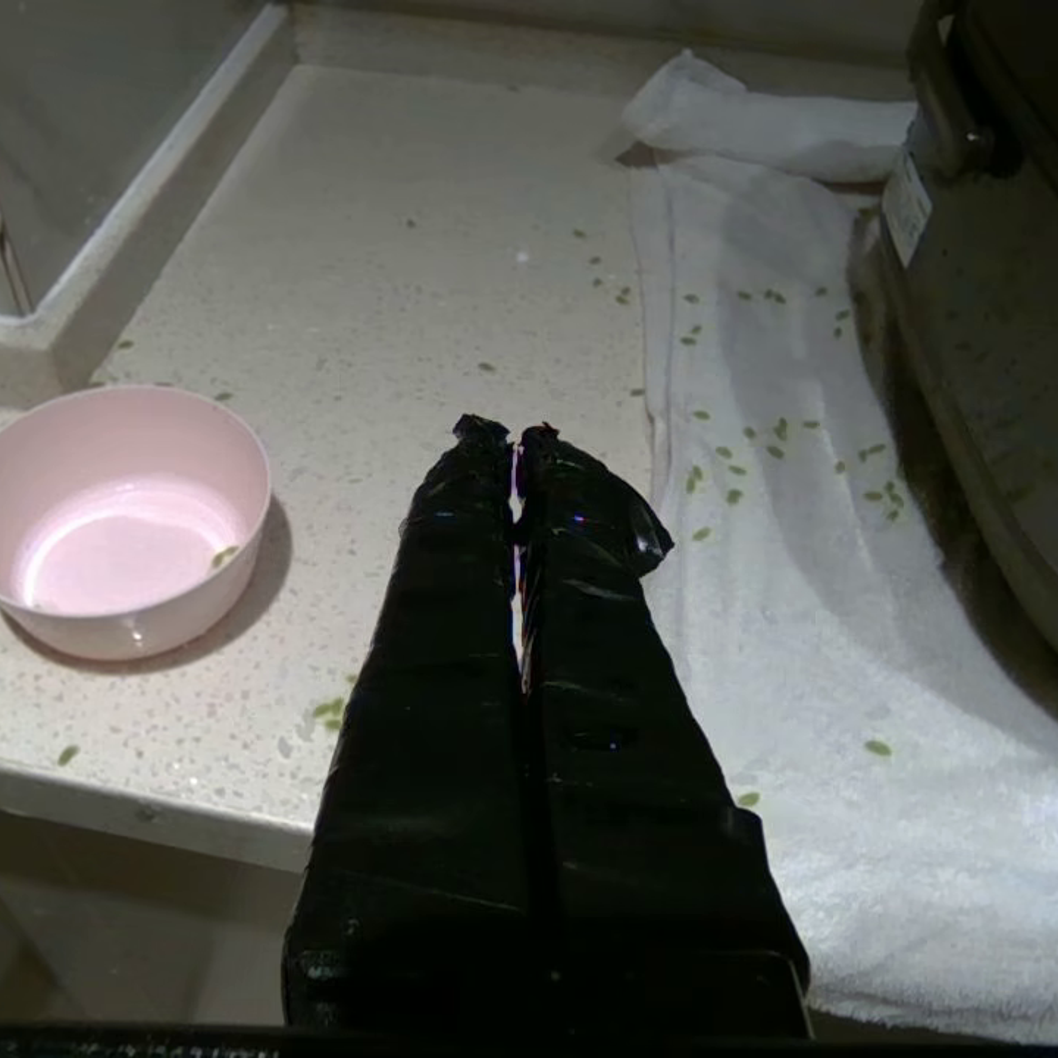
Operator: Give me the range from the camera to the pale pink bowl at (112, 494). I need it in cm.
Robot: 41.6cm
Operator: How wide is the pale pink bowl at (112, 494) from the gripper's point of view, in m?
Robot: 0.118m
